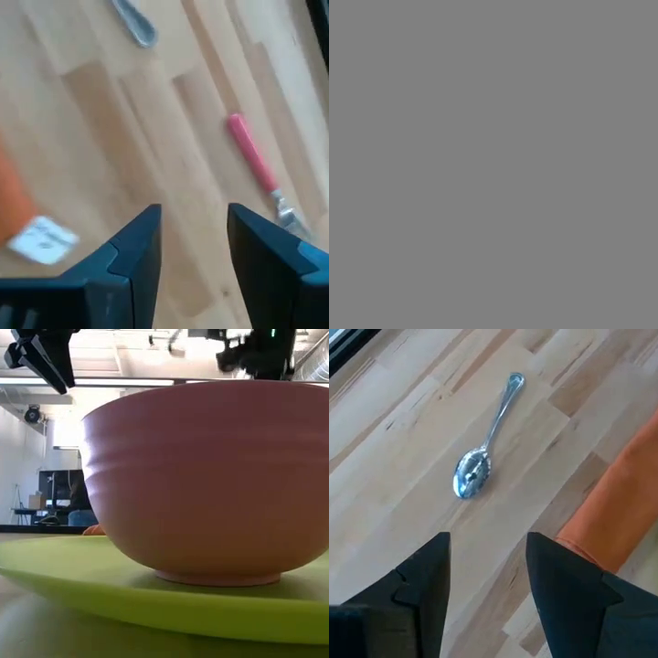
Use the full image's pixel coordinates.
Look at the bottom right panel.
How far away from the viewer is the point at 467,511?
34.8 centimetres

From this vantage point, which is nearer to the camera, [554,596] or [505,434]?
[554,596]

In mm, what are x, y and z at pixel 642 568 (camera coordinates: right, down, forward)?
(170, 85, 352)

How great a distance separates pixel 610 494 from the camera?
13.61 inches

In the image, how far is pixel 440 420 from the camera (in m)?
0.370

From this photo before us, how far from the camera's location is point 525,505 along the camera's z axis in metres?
0.356

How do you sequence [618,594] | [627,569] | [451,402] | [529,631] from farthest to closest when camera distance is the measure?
[451,402] > [627,569] > [529,631] > [618,594]

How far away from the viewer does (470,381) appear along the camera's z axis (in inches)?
15.21

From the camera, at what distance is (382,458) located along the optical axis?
0.352 metres

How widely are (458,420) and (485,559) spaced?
175 millimetres

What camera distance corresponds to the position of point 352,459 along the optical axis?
13.71 inches

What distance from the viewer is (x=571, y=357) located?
40.8 cm

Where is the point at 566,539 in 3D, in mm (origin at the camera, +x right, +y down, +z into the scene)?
(78, 50, 330)

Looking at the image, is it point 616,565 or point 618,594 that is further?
point 616,565

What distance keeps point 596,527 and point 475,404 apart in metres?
0.209

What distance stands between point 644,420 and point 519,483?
184 mm

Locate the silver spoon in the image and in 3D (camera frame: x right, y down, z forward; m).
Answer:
(483, 448), at (-0.013, -0.056, 0.366)

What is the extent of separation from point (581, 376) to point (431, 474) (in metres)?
0.237
